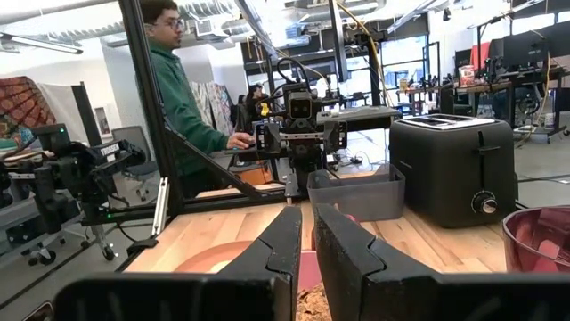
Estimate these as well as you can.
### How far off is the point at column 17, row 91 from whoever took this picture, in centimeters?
255.9 cm

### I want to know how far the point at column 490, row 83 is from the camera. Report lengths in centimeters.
342.9 cm

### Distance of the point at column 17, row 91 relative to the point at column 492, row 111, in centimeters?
520.5 cm

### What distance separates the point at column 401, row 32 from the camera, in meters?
4.755 m

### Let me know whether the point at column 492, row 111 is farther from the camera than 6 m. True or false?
False

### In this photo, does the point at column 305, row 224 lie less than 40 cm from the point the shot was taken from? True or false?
False

